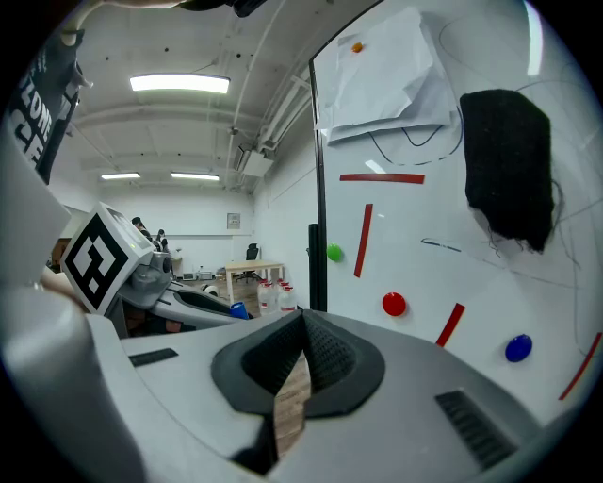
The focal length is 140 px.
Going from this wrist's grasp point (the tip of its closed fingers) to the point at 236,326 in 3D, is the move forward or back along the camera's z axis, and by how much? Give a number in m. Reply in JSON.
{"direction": "back", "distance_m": 0.032}

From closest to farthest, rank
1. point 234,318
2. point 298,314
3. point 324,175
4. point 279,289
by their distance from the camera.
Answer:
point 298,314
point 234,318
point 324,175
point 279,289

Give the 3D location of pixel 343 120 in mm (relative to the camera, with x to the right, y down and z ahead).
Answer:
(66, -198, 188)

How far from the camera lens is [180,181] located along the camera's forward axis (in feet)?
11.70

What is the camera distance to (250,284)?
3.63m

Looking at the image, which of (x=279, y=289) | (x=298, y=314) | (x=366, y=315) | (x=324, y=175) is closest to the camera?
(x=298, y=314)

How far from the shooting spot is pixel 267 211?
12.069 feet

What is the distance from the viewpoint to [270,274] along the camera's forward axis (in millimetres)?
2847

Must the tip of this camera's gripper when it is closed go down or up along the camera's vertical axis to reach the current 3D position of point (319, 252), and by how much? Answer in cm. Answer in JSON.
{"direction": "up", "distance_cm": 3.1}

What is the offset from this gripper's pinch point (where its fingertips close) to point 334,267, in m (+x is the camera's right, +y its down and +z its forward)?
(0.061, -0.007, 0.128)

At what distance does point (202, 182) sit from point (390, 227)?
17.852 feet

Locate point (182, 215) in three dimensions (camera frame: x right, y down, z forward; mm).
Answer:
(-3997, -827, 3838)

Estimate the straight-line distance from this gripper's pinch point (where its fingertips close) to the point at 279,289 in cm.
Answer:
213.6

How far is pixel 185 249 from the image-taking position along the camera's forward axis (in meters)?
3.91

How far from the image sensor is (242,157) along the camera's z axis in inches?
104.46

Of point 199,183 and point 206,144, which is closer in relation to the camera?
point 206,144

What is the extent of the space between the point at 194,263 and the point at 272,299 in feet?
12.12

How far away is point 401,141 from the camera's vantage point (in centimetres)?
13.4

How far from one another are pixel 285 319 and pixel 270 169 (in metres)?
3.94

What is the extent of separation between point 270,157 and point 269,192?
0.93m

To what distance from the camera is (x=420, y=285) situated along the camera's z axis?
4.95 inches

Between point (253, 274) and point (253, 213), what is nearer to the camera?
point (253, 274)

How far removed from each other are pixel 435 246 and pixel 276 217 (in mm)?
3117

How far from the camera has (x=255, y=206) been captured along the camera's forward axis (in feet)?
15.35

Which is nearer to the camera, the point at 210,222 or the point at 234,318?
the point at 234,318

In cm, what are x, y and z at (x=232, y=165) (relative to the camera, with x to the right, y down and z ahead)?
(-191.0, -202.3, 334.4)

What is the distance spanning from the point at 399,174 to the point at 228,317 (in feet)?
0.81
